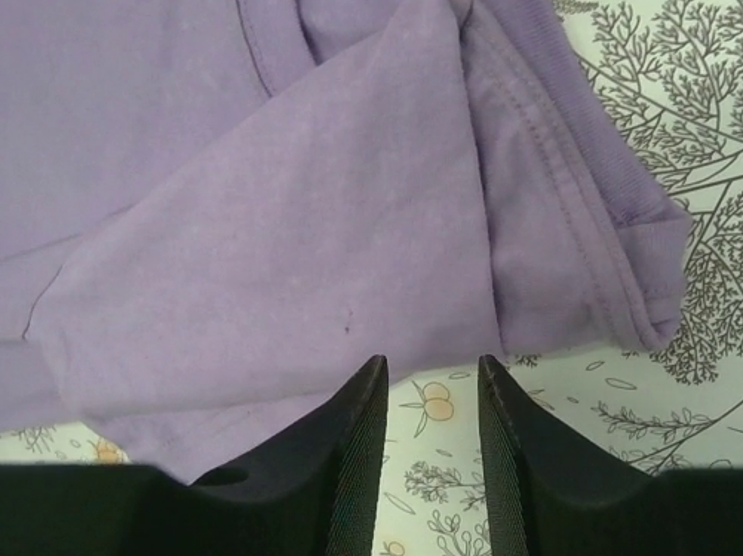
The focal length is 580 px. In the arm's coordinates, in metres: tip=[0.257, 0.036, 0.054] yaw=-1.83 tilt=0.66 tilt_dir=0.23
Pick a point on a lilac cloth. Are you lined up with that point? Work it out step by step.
Lilac cloth: at (430, 202)
Spot straight below the gripper: (462, 335)
Offset right in the image ≈ -0.008 m
Offset up in the image ≈ 0.038 m
Image right, in the arm's axes = (cos(yaw), sin(yaw)) = (cos(-1.83), sin(-1.83)) = (-0.256, -0.967)
Image up, in the arm's axes = (-sin(yaw), cos(yaw)) = (0.967, -0.256)
Move = offset right · image right + offset up · image up = -0.008 · (-0.256, -0.967) + 0.038 · (0.967, -0.256) = (0.039, -0.002) m
New position = tip + move = (0.257, 0.036) + (0.039, -0.002) = (0.296, 0.034) m
Distance to move = √(0.039² + (-0.002)²) = 0.039 m
Lined up (within 0.02 m)? 0.039 ≥ 0.02, so no
